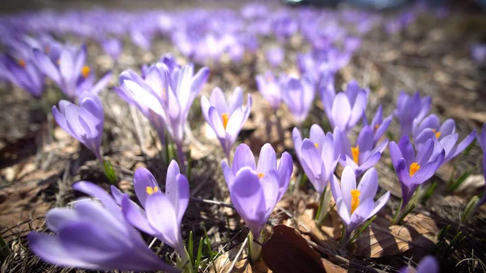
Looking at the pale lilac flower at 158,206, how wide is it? 3.1 cm
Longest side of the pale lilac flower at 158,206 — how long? 4.8 cm
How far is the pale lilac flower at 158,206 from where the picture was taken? 14.2 cm
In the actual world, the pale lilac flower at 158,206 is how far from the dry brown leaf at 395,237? 14.2 cm
